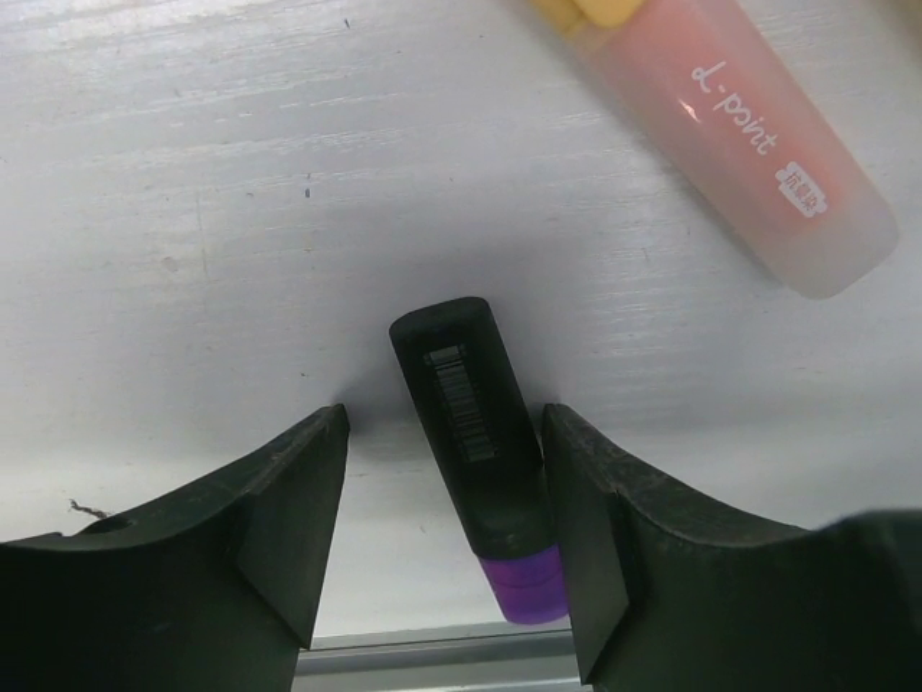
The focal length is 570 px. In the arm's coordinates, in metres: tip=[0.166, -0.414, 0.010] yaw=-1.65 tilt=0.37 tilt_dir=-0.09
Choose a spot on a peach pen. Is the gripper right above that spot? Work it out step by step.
Peach pen: at (689, 64)
Spot straight below the gripper: (442, 415)
Error right in the picture ≈ 0.044 m
Error up in the picture ≈ 0.084 m
Picture right, in the arm's axes = (cos(yaw), sin(yaw)) = (cos(-1.65), sin(-1.65)) = (-0.079, -0.997)
Picture up, in the arm's axes = (-sin(yaw), cos(yaw)) = (0.997, -0.079)
Move = error right * picture right + error up * picture up = 0.044 * (-0.079, -0.997) + 0.084 * (0.997, -0.079) = (0.080, -0.051) m
Target = tip + move = (0.166, -0.414) + (0.080, -0.051) = (0.246, -0.465) m
Distance to move = sqrt(0.080^2 + (-0.051)^2) = 0.095 m
Lined up (within 0.02 m)? 0.095 >= 0.02, so no
